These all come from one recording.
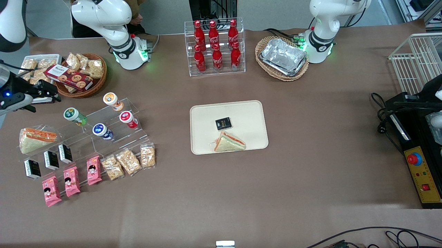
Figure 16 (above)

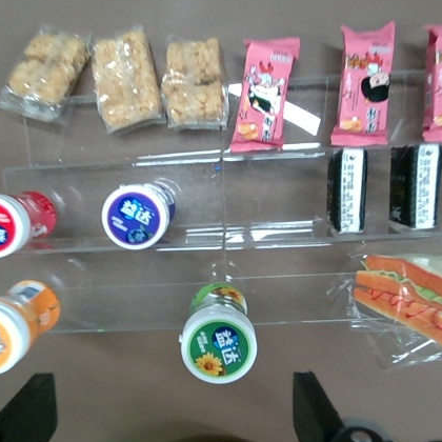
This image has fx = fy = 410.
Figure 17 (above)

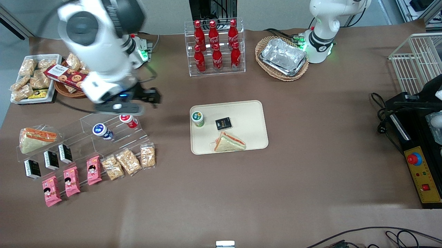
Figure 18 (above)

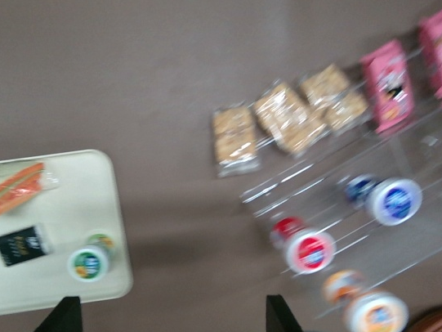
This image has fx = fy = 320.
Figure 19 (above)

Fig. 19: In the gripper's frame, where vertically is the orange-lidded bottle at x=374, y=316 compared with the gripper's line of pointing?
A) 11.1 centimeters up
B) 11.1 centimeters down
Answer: B
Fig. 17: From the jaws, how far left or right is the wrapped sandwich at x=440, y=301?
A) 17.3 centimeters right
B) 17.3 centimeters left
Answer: A
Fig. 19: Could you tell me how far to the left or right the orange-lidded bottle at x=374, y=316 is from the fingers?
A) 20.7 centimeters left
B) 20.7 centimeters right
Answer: B
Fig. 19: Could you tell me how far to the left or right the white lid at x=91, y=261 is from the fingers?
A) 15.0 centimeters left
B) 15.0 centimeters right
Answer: A
